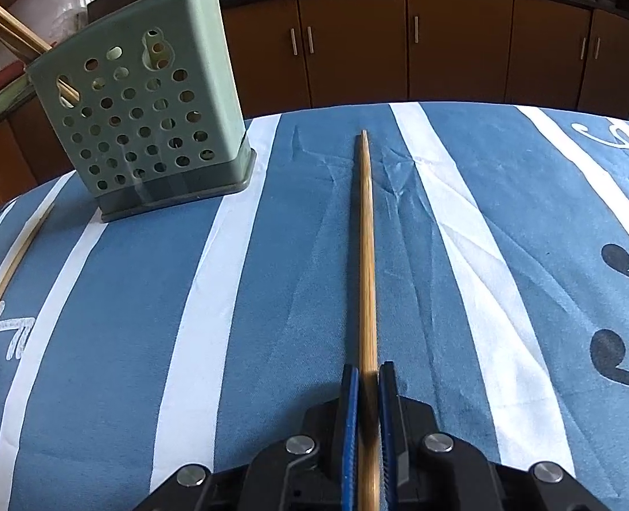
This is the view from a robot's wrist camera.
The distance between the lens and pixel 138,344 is 16 centimeters.
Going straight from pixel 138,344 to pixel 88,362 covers 4 centimeters.
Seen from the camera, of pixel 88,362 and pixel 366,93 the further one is pixel 366,93.
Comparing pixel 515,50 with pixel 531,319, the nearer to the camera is pixel 531,319.
